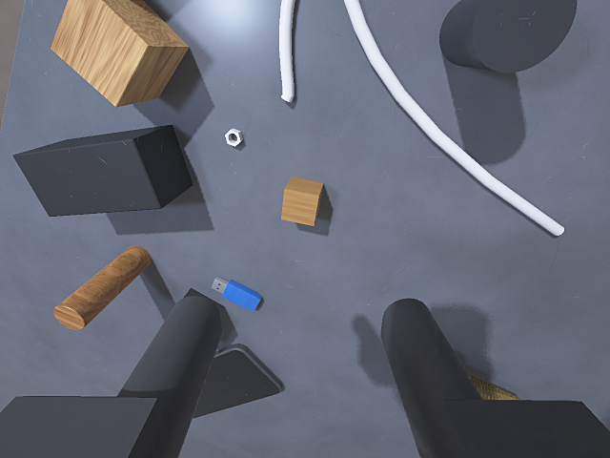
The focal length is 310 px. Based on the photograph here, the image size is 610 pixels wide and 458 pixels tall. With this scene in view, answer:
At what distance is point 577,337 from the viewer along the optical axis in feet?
0.787

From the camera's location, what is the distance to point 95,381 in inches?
16.02

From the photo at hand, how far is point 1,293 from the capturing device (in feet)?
1.146

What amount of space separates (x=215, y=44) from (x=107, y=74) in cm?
6.2

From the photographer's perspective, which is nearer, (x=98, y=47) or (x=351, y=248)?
(x=98, y=47)

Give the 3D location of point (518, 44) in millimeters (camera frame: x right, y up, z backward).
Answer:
(76, 65, -111)

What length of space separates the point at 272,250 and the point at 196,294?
9.2cm

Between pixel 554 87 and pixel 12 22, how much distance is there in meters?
0.757

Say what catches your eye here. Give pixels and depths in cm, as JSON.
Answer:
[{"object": "box", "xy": [108, 172], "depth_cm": 19.2}, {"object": "cube", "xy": [301, 200], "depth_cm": 20.0}, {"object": "cylinder", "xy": [504, 32], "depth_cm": 11.0}, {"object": "block", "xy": [118, 48], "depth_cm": 15.7}, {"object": "nut", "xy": [236, 134], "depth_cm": 20.5}, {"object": "plug", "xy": [237, 293], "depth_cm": 27.2}]

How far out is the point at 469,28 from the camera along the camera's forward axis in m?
0.114

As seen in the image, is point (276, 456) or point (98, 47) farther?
point (276, 456)

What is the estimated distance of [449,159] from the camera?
0.193 m

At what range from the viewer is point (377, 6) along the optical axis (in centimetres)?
16.3

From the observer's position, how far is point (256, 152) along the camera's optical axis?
0.701 feet

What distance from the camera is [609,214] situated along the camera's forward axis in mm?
192

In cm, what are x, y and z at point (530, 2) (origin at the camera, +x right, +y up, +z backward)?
(7.6, 7.6, -10.5)

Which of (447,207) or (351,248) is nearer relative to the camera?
(447,207)

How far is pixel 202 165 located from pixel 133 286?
0.158m
